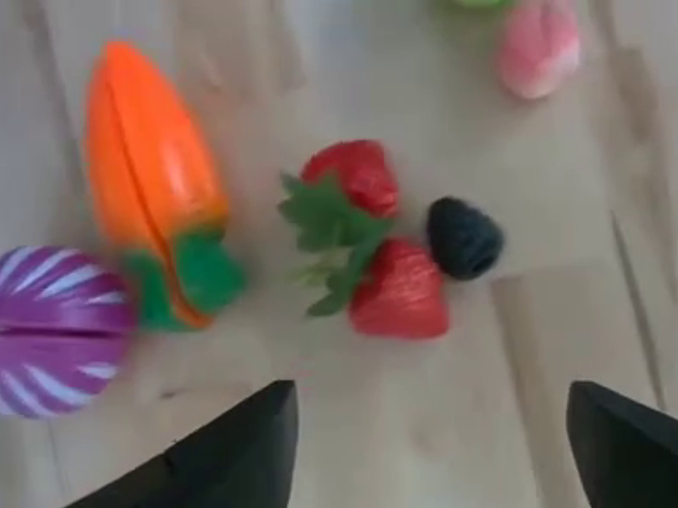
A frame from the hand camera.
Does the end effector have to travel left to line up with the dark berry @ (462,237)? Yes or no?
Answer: No.
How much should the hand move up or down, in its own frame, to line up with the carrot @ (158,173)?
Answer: 3.5 cm up.
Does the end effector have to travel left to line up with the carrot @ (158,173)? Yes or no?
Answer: Yes.
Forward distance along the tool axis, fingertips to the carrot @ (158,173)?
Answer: 7.7 cm.
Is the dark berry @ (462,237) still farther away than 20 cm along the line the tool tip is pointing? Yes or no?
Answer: No.
